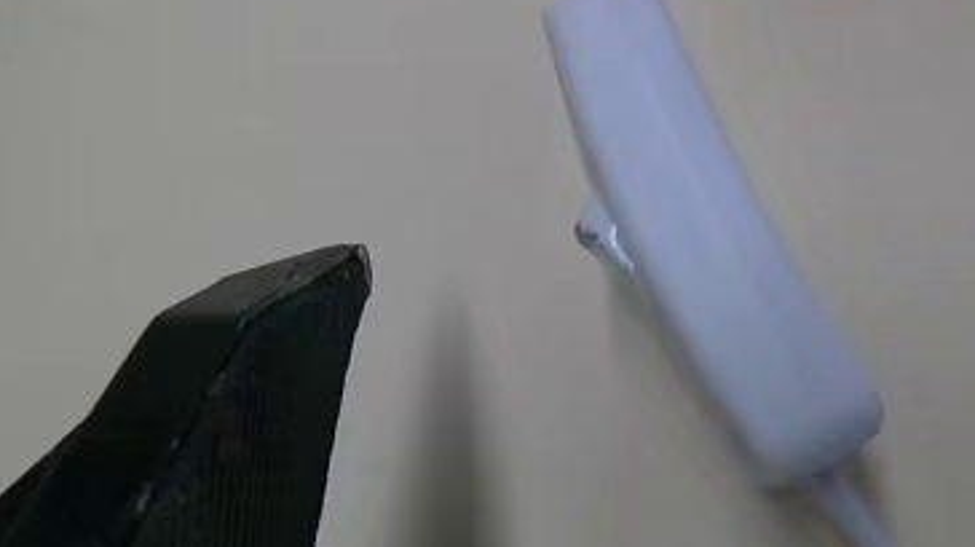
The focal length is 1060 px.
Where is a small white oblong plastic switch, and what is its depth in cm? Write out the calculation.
Pixel: (756, 336)
Edge pixels: (635, 262), (755, 198)
Size in pixels = sqrt((755 - 635)^2 + (262 - 198)^2) = 136 px
True size ≈ 1.4 cm
Distance = focal length * true size / size in pixels = 1060 * 1.4 / 136 = 10.9 cm
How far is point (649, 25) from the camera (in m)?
0.117
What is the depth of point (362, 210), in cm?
13.5
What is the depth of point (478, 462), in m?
0.124
